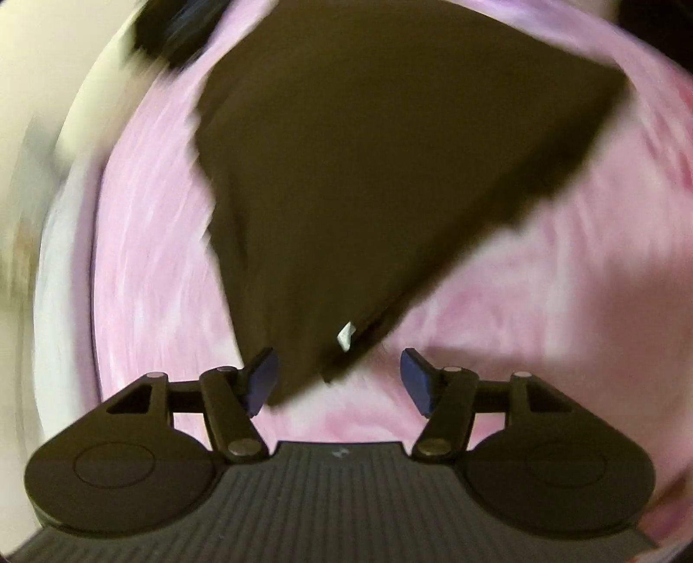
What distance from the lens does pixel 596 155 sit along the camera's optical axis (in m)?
0.113

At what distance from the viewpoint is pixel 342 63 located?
0.221m

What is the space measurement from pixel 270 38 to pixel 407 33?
21.7 centimetres

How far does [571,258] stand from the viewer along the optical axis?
119mm

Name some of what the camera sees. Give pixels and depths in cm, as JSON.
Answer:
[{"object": "white tag", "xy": [345, 336], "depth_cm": 18.0}]

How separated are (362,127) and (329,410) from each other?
18.1 centimetres

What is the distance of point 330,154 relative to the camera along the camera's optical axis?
0.690 feet

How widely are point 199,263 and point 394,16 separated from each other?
11.33 inches

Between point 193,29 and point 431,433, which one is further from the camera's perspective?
point 193,29

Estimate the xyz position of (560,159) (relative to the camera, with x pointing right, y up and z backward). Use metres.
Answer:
(0.107, 0.060, -0.125)

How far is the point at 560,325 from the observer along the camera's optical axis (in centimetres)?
11.8

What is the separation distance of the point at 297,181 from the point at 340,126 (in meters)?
0.050

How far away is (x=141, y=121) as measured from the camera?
0.686 metres

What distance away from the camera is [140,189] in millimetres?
500

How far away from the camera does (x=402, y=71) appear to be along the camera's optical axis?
0.187m

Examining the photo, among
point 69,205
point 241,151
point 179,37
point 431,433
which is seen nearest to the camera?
point 431,433

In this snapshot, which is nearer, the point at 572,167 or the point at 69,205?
the point at 572,167

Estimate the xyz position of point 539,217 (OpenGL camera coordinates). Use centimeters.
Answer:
(9.3, 3.0, -13.1)
